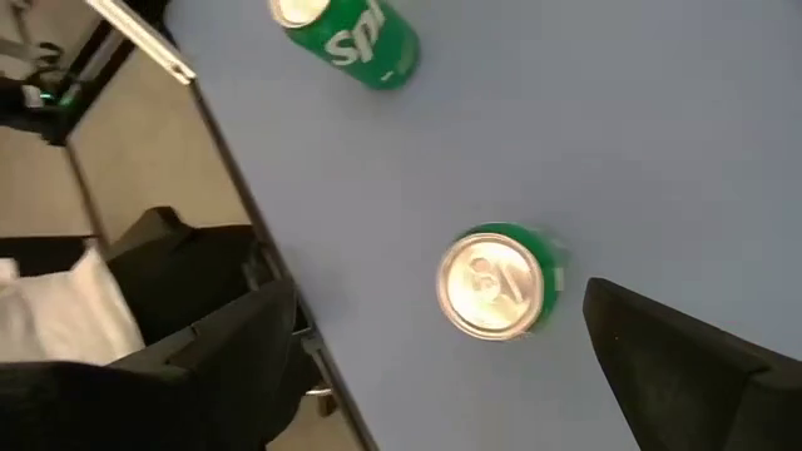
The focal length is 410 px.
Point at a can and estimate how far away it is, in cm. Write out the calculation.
Location: (499, 273)
Opposite edges: (437, 281), (562, 281)
Apparent size = 562 − 437 = 125 px
Physical size ≈ 6.1 cm
Distance = focal length × physical size ÷ apparent size = 410 × 6.1 ÷ 125 = 20.0 cm
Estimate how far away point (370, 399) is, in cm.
35.5
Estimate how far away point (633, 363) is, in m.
0.09
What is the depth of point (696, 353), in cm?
7.0
